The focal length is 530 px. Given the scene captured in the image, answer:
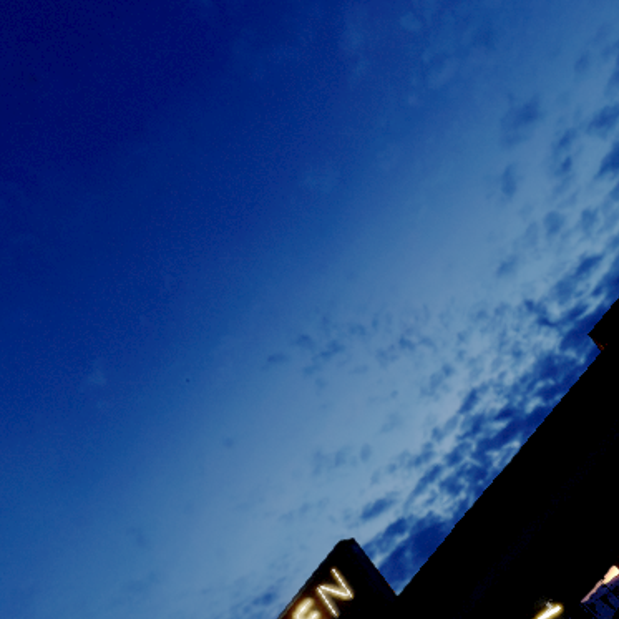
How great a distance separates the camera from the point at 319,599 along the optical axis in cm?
968

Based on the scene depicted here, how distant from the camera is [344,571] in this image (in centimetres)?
954

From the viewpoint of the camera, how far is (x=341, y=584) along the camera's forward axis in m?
9.50

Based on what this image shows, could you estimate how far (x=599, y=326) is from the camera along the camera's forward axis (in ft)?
19.9
